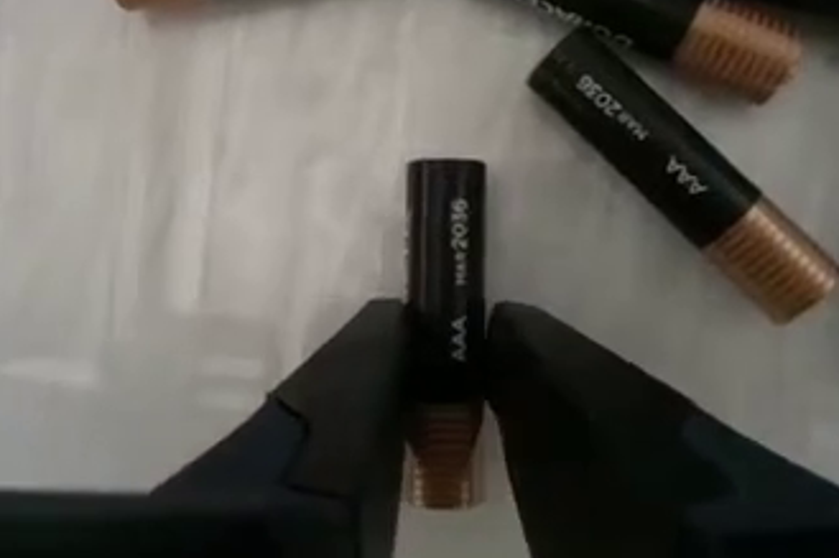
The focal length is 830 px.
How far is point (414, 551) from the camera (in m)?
0.091
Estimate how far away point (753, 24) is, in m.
0.082
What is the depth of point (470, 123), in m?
0.090
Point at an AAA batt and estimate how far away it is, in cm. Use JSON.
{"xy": [445, 266], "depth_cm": 8.8}
